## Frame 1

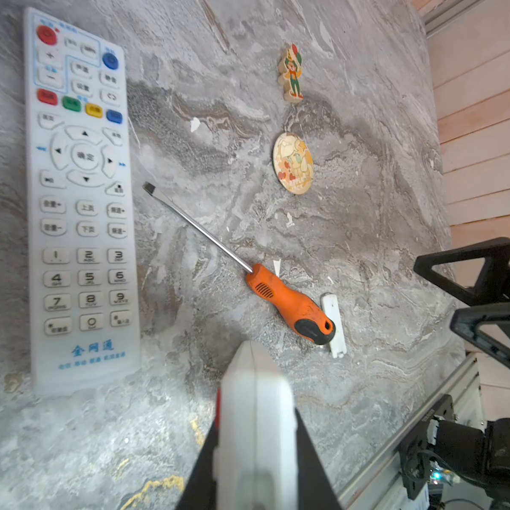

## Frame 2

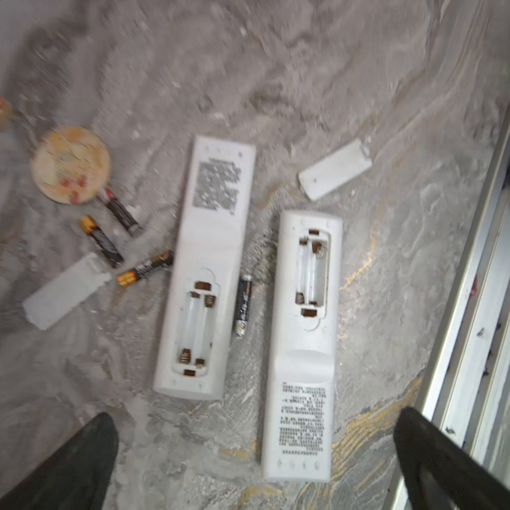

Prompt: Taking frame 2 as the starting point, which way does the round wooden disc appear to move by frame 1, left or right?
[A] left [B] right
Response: B

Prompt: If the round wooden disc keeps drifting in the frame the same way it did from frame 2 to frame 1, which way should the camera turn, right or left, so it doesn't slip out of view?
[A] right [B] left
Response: A

